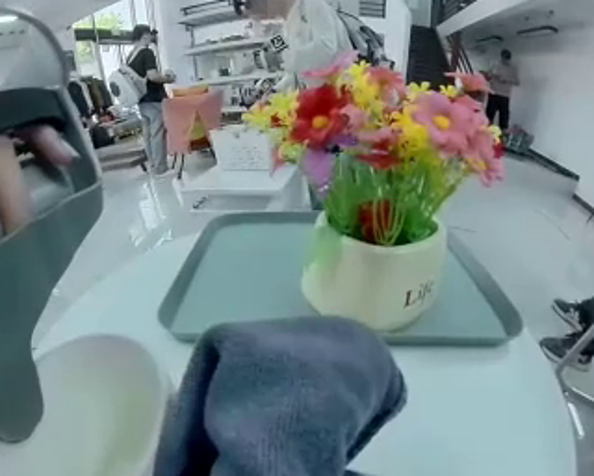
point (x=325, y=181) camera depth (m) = 0.14
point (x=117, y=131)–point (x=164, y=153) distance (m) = 1.79
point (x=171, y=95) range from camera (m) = 2.89
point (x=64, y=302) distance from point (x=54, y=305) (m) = 0.06
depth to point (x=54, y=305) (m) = 1.29
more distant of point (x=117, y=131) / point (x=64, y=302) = point (x=117, y=131)
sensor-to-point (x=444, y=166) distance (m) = 0.16
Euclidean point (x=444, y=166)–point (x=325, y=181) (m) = 0.08
